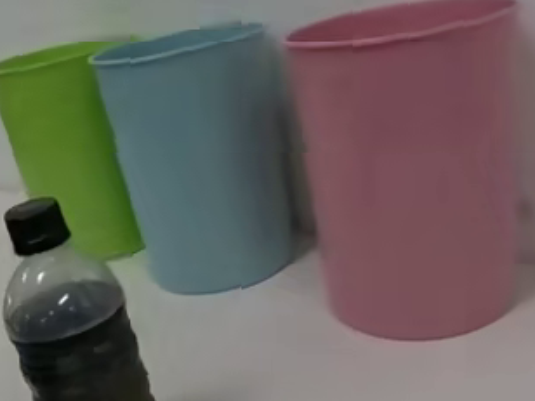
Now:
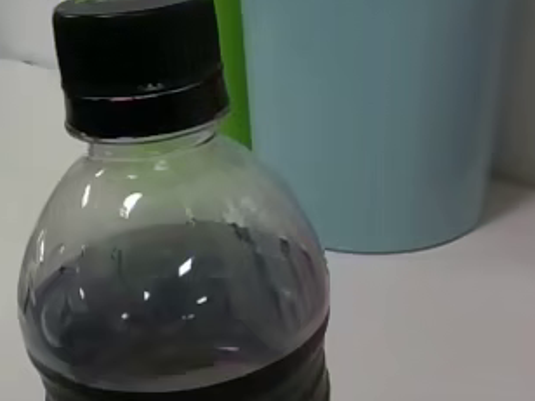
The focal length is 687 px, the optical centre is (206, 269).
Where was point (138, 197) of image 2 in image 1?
[42, 274]
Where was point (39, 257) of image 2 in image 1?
[10, 300]
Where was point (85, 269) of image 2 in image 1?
[27, 300]
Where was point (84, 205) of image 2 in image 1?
[23, 278]
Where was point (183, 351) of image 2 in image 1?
[63, 323]
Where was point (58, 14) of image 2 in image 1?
[7, 216]
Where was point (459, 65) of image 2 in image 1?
[243, 174]
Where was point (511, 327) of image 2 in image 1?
[290, 321]
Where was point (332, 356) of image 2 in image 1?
[186, 353]
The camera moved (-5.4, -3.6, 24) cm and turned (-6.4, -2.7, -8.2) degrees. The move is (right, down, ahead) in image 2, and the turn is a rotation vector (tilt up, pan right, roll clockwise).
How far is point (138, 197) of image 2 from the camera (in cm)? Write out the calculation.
Match in image 1: (42, 274)
Lens distortion: small
Without the rotation = (42, 274) rotated by (6.4, 2.7, 8.2) degrees = (81, 176)
Disparity in x = 81 - 138 = -57 px
Pixels from centre = 81 - 206 = -125 px
Depth = (focal length · move right - pixels from centre · move ahead) / disparity = (687 · (-5.4) - (-125) · 24) / (-57) = (-3709.8 - (-3000)) / (-57) = -709.8 / (-57) = 12.5 cm
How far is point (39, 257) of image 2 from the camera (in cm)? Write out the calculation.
Match in image 1: (10, 300)
Lens distortion: small
Without the rotation = (10, 300) rotated by (6.4, 2.7, 8.2) degrees = (47, 198)
Disparity in y = 198 - 257 = -59 px
Pixels from centre = 198 - 269 = -71 px
Depth = (focal length · move down - pixels from centre · move ahead) / disparity = (687 · (-3.6) - (-71) · 24) / (-59) = (-2473.2 - (-1704)) / (-59) = -769.2 / (-59) = 13.0 cm
